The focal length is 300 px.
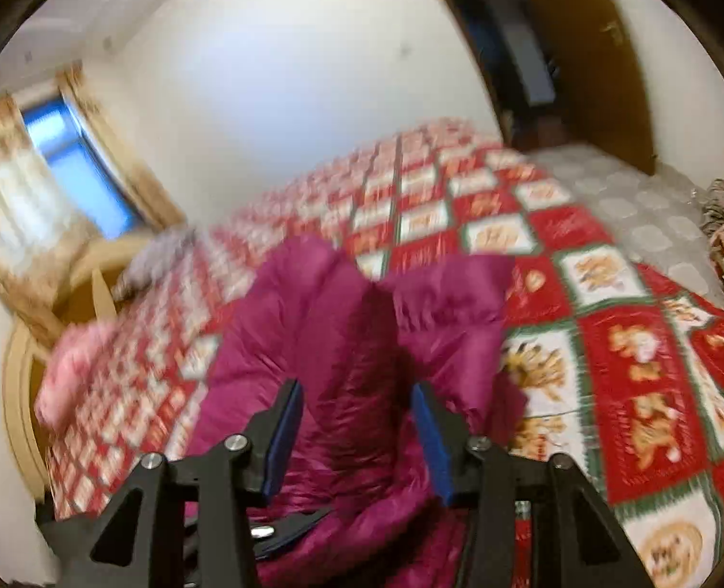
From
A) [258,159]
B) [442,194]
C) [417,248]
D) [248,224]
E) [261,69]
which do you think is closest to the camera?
[417,248]

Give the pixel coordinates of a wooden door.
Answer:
[597, 72]

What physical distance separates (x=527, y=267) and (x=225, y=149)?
2.374 m

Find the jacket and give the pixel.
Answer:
(341, 330)

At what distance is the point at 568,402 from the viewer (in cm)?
15.7

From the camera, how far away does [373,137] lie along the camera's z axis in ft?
6.270

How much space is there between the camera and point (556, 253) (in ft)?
0.866

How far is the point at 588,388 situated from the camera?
15.5cm

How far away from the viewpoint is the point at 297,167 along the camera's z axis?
6.774ft

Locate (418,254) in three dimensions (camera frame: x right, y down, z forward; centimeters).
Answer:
(7.3, -5.2, 37.6)

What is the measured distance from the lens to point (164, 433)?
330mm

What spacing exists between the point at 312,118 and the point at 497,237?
199.3 centimetres

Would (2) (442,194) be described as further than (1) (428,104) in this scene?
No

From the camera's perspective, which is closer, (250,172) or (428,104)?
(428,104)

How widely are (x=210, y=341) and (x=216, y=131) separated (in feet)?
6.994

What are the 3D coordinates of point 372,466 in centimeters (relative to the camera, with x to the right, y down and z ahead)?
(0.6, 9.3, 14.0)

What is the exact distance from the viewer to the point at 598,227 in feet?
0.846

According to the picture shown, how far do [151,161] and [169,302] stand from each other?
1.977 metres

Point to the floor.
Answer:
(675, 227)

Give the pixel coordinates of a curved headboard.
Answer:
(21, 369)

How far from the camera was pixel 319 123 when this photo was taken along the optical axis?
1.855 meters
